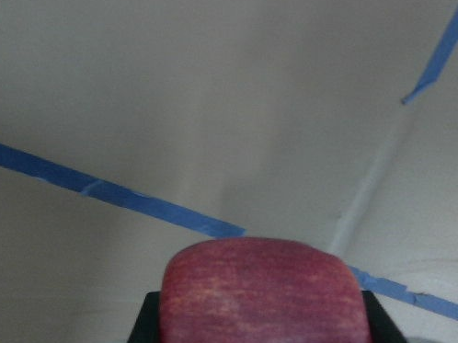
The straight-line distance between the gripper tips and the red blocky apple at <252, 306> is 3.4cm.
